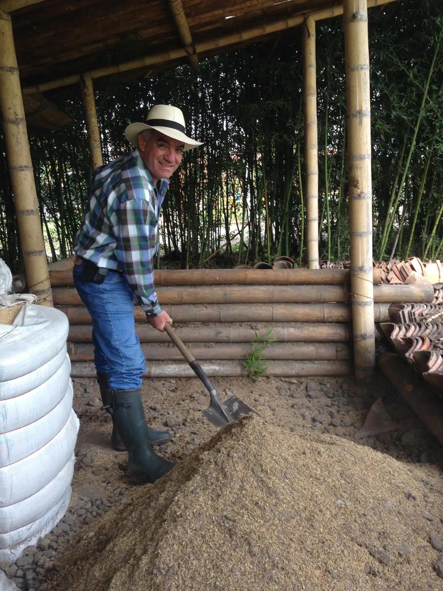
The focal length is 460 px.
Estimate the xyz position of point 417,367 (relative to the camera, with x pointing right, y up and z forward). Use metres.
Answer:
(1.15, -0.42, 2.71)

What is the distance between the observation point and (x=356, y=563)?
4.99ft

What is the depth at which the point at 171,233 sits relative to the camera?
5.89m

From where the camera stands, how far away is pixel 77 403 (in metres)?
3.35

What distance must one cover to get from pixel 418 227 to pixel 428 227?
166 millimetres

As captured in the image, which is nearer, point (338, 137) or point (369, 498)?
point (369, 498)

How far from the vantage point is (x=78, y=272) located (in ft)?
8.04

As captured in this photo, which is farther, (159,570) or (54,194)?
(54,194)

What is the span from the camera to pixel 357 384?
3438 millimetres

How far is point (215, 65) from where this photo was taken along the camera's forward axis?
4957 mm

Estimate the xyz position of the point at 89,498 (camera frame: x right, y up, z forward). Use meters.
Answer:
(-0.65, -0.99, 2.27)

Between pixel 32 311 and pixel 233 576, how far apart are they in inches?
49.8

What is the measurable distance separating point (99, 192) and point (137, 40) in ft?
7.63

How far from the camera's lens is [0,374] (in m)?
1.59

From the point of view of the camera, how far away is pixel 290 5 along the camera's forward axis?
13.2ft

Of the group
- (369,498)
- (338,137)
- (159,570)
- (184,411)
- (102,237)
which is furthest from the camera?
(338,137)

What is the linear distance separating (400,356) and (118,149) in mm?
4062

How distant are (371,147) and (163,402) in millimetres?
3740

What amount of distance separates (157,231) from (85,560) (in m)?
1.65

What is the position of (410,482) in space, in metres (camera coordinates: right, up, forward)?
(0.85, -0.83, 2.07)

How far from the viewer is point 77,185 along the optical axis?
18.6 ft

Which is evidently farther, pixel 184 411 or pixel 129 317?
pixel 184 411

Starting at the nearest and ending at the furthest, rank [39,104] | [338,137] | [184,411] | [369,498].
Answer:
[369,498] → [184,411] → [39,104] → [338,137]
